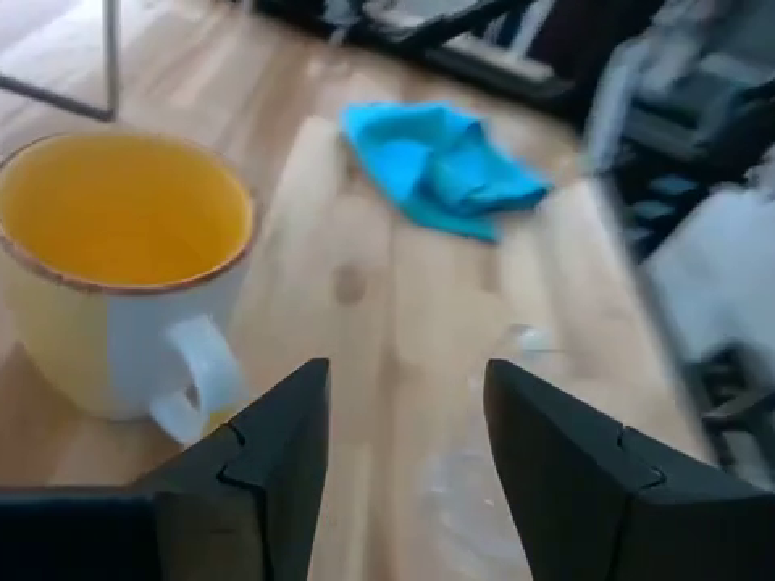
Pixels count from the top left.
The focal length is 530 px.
- To back away from the handle at <194, 336>, should the gripper move toward the left or right side of the image?
= right
- To tap the yellow mug at <118, 208> on the edge farthest from the gripper, which edge should the gripper aim for, left or right as seen by the camera?
= left
